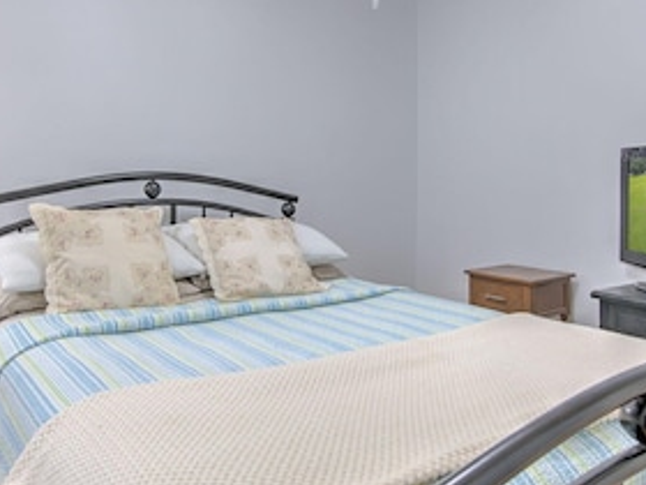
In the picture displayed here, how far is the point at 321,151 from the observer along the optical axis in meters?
3.64

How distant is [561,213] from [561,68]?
75cm

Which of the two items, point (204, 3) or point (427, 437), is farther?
point (204, 3)

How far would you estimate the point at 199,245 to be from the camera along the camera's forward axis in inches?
100

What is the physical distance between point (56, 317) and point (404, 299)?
4.14 feet

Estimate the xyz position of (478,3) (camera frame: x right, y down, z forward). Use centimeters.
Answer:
(90, -140, 367)

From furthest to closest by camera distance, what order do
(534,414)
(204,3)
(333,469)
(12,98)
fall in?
(204,3), (12,98), (534,414), (333,469)

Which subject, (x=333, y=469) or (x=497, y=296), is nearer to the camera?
(x=333, y=469)

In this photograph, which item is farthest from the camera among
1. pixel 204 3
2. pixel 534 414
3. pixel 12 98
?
pixel 204 3

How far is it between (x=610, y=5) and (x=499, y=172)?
101 centimetres

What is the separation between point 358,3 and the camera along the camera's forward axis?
3.74 m

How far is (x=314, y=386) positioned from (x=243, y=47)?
2268mm

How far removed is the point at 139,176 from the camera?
2.85m

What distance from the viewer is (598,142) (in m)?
3.18

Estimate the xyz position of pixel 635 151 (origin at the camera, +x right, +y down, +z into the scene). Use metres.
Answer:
(1.31, -0.40, 2.75)

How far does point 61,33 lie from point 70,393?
72.9 inches

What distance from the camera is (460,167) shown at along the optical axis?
387cm

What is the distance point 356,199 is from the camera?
12.6 ft

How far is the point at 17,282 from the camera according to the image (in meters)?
2.13

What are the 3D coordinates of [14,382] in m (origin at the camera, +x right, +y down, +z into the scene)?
(-0.80, 0.36, 1.66)

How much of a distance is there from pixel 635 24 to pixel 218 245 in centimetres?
219

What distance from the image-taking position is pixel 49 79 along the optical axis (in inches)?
105

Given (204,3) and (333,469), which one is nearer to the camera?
(333,469)
